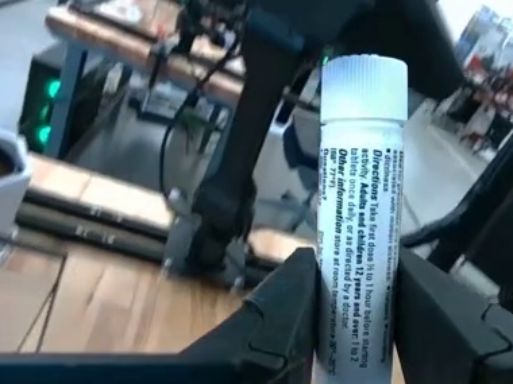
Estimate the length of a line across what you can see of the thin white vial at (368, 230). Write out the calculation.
Actual size ≈ 1.7 cm
Endpoints: (318, 229), (399, 231)
Apparent size = sqrt((399 - 318)^2 + (231 - 229)^2) = 81 px
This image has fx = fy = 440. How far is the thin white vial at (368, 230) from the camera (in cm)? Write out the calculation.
Distance = focal length * actual size / apparent size = 440 * 1.7 / 81 = 9.2 cm
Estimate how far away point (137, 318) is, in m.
0.561
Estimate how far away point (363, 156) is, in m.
0.090
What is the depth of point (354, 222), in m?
0.090
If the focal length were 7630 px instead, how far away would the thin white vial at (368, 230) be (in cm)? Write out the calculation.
Distance = focal length * actual size / apparent size = 7630 * 1.7 / 81 = 160.1 cm
